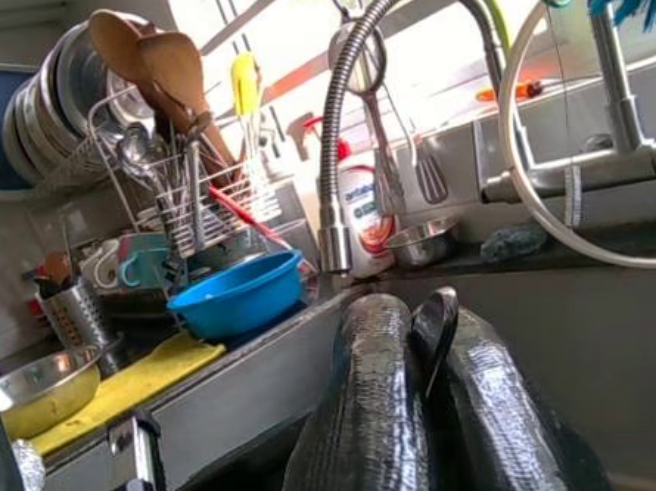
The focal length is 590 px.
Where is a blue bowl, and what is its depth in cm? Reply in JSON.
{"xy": [242, 298], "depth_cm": 62.0}
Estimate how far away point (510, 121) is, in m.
0.496
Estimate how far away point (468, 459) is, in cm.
6.3
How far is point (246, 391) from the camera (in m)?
0.596
